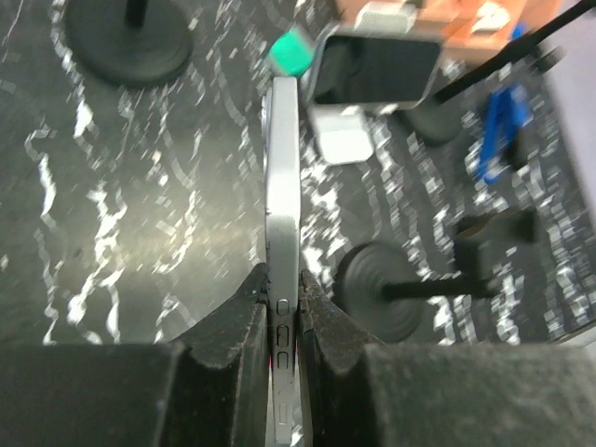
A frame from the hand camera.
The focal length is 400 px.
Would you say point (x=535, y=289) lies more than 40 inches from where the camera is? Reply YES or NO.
NO.
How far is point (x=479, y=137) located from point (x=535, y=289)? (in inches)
The actual distance between point (x=479, y=137) and point (x=535, y=289) is close to 8.9 inches.
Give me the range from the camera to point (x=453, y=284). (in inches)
Seen from the camera, point (x=453, y=284) lies at a depth of 13.7 inches.
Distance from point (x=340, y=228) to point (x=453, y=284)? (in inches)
Taking depth into account, point (x=453, y=284) and point (x=340, y=228) are 5.3 inches apart.
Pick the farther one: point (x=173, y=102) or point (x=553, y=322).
Of point (x=173, y=102) and point (x=553, y=322), the camera is farther from point (x=553, y=322).
